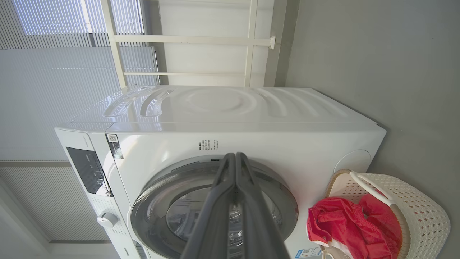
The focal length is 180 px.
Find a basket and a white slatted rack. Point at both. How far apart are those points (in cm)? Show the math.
Basket: pixel (422, 217), depth ≈ 26.0 cm
White slatted rack: pixel (249, 41), depth ≈ 101.6 cm
Difference in the image plane ≈ 68.4 cm
Depth difference = 101.6 - 26.0 = 75.6 cm
Distance = √(difference in the image plane² + depth difference²) = √(68.4² + 75.6²) = 102.0 cm
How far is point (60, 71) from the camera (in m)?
0.98
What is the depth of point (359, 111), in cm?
52.6
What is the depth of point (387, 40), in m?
0.43
